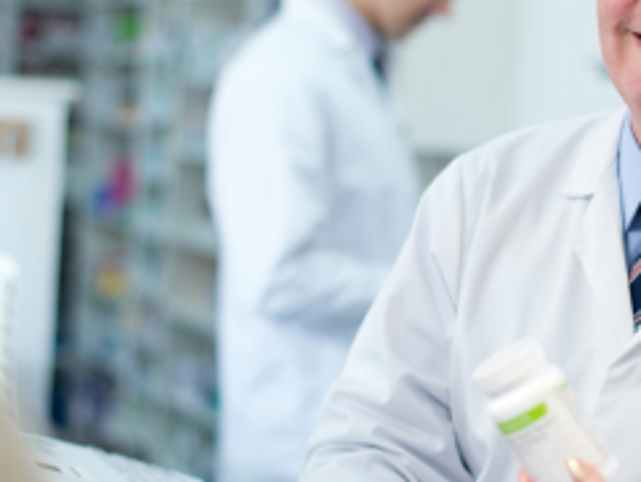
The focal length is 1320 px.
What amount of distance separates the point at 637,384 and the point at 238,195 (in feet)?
6.13

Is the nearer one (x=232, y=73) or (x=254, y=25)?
(x=232, y=73)

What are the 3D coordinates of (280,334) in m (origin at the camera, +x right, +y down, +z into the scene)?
(-0.10, 0.24, 3.41)

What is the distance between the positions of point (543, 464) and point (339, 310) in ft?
6.86

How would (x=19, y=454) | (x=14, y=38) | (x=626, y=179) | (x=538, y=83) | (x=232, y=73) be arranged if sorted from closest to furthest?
(x=19, y=454) → (x=626, y=179) → (x=232, y=73) → (x=538, y=83) → (x=14, y=38)

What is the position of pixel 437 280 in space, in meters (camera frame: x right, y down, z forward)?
(0.16, 0.05, 1.76)

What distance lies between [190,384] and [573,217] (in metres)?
5.14

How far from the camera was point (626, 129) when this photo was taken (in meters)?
1.76

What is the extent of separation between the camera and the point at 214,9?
24.6ft

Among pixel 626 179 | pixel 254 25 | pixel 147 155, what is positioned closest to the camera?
pixel 626 179

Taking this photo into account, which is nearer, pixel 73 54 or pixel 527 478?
pixel 527 478

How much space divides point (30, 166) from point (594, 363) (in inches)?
126

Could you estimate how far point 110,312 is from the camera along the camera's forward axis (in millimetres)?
8657

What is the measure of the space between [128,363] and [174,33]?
1912 mm

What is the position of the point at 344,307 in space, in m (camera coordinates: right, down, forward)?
(0.06, 0.16, 3.18)

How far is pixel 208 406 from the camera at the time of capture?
641 centimetres

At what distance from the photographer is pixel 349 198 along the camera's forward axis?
3392 millimetres

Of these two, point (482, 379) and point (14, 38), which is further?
point (14, 38)

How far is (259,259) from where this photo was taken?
3.24 metres

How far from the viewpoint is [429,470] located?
173 cm

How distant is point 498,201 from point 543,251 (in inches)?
4.1

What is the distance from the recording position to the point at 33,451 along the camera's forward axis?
5.58 feet

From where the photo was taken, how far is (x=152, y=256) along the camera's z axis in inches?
305
